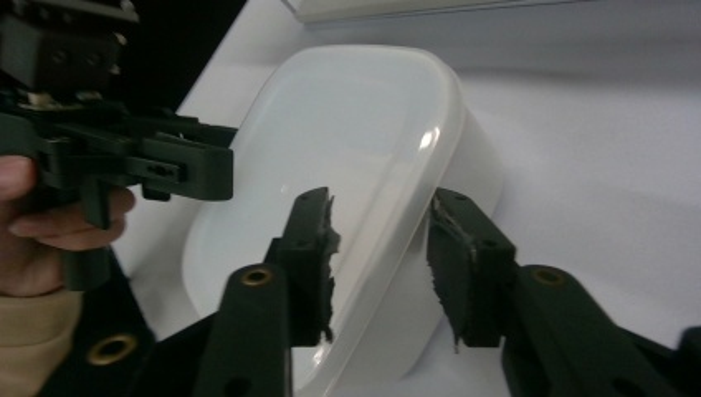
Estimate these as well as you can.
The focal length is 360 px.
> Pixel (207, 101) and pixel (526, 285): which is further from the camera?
pixel (207, 101)
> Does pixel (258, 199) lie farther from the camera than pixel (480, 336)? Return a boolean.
true
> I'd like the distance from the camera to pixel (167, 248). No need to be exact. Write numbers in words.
three hundred twenty millimetres
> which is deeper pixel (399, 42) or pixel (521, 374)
pixel (399, 42)
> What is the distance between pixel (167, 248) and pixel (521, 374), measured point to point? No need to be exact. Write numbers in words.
three hundred twenty-two millimetres
